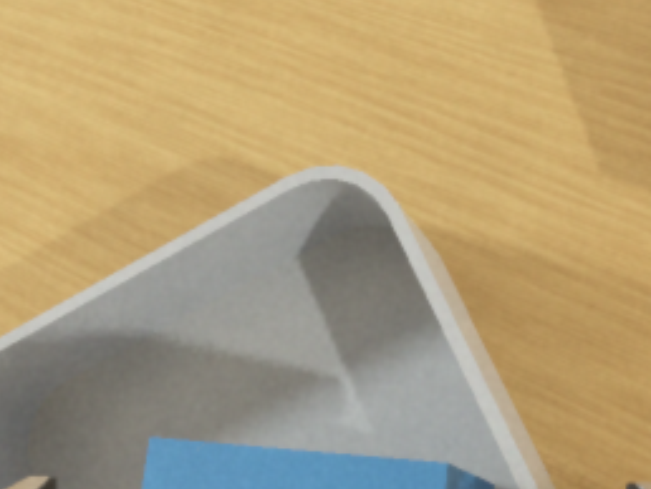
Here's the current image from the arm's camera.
How far is the spot at (450, 8) from where the picture was taken (m)? Answer in a sentence.
Answer:
The camera is 0.267 metres from the spot at (450, 8).
How far is the spot at (498, 195) from where the picture was taken (m)? Answer in a sentence.
Answer:
The camera is 0.248 metres from the spot at (498, 195).
How far is the spot at (644, 477) from where the picture was taken (m)? Answer in a sentence.
Answer:
The camera is 0.218 metres from the spot at (644, 477).
